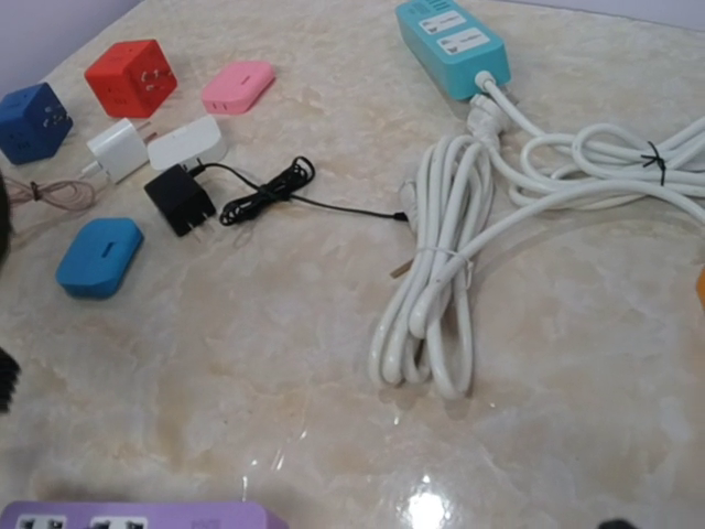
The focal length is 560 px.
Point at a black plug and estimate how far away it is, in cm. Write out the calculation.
Location: (177, 195)
Endpoints: (160, 213), (199, 185)
Apparent size = sqrt((199 - 160)**2 + (213 - 185)**2) = 48 px
Physical size ~ 3.5 cm
Distance = focal length * physical size / apparent size = 560 * 3.5 / 48 = 40.8 cm
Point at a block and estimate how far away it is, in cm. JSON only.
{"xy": [130, 79], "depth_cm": 50.4}
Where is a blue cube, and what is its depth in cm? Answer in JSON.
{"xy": [35, 121], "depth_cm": 51.9}
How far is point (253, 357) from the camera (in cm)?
32.9
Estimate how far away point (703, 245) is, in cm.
30.2
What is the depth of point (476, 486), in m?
0.253
